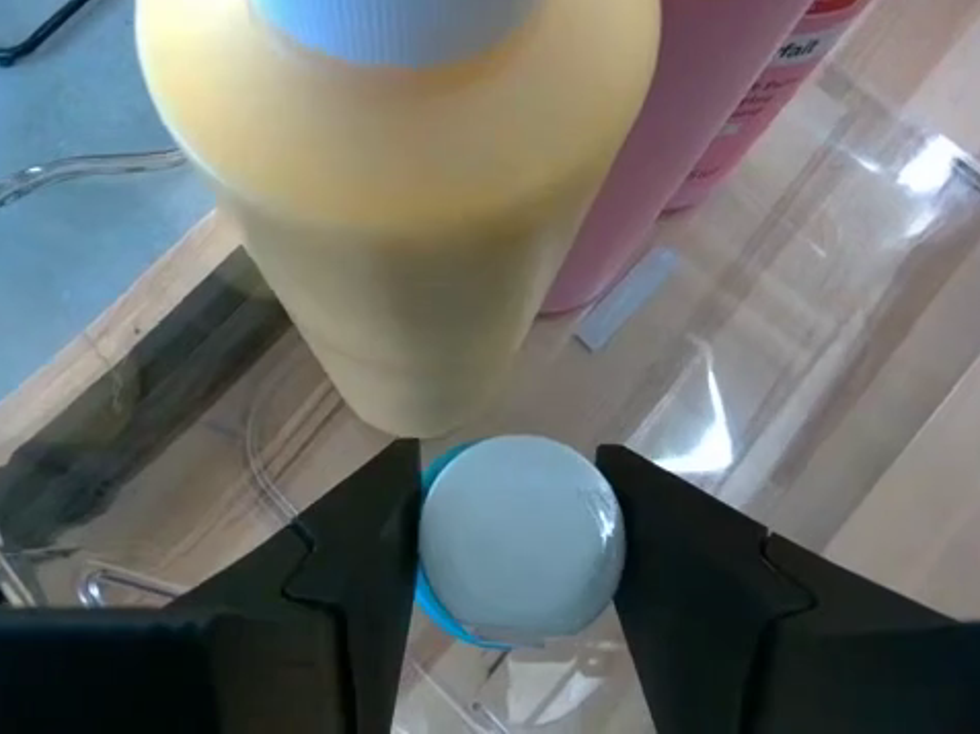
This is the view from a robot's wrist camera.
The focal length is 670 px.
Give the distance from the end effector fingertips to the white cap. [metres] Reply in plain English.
Roughly 0.027m.

